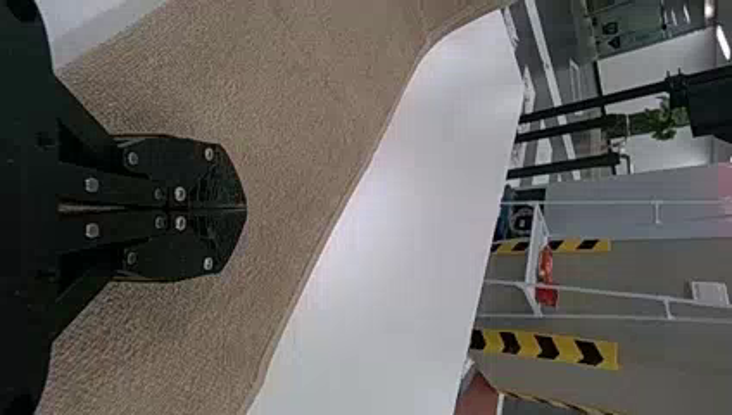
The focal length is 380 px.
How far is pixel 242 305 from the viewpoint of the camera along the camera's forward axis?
0.734 feet

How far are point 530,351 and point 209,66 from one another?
85.01 inches

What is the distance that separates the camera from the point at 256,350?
228 millimetres

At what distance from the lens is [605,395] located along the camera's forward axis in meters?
2.036

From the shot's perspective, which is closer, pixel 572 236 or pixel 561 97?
pixel 572 236

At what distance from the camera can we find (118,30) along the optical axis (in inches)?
7.19

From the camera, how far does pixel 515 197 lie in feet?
8.876

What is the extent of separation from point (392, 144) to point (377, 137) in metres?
0.032

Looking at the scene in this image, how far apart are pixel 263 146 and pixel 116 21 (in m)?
0.096

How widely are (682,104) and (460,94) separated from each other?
175.4 cm

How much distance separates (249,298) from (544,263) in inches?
79.50

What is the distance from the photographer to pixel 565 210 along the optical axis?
239.6 cm

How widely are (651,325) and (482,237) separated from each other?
173.3 centimetres

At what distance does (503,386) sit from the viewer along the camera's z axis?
249.3 cm

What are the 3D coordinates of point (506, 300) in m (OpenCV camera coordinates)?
(0.785, 0.546, 2.172)

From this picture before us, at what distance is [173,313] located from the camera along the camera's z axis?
0.193 metres

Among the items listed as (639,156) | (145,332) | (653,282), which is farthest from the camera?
(639,156)

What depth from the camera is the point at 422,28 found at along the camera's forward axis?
1.423 ft

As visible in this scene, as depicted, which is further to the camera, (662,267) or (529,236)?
(529,236)

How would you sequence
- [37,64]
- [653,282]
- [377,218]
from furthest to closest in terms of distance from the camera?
[653,282] → [377,218] → [37,64]

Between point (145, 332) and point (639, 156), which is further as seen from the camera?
point (639, 156)

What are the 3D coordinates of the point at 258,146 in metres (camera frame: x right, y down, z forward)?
(-0.072, -0.038, 0.236)

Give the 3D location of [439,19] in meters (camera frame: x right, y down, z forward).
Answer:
(0.081, -0.222, 0.446)
